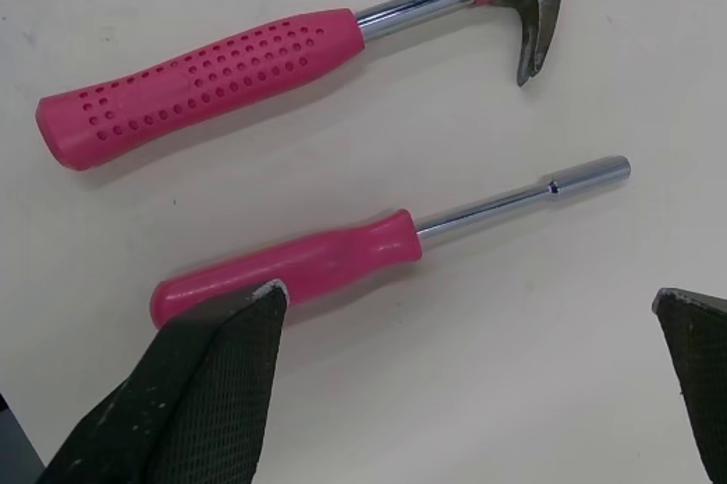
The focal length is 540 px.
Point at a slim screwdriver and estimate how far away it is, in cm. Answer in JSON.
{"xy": [319, 264], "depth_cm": 17.0}
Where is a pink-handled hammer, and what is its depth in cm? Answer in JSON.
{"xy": [96, 123], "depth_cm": 15.9}
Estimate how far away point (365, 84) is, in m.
0.188
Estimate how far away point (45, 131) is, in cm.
15.6
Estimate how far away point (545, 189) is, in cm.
19.7
